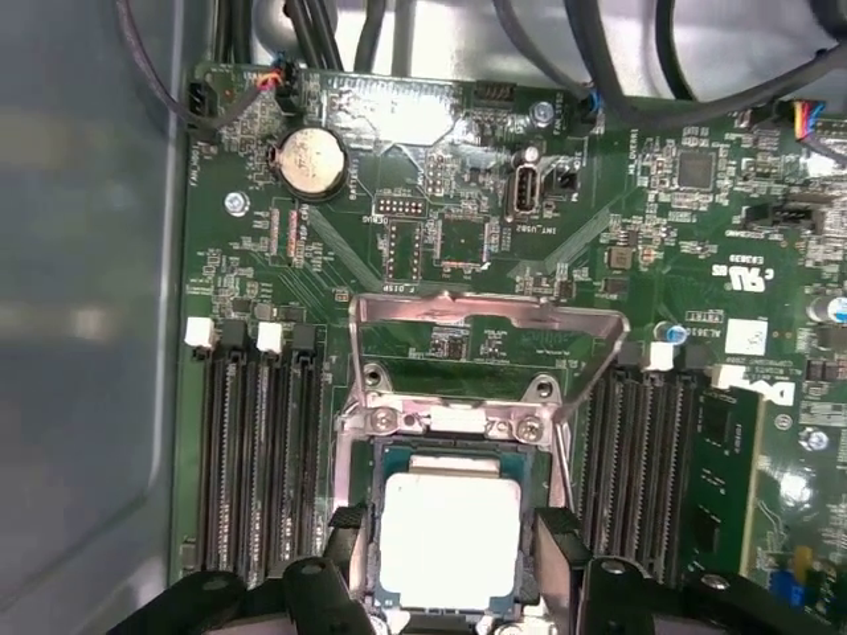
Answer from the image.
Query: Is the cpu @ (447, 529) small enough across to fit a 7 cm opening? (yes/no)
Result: yes
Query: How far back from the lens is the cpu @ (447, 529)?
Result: 163 mm
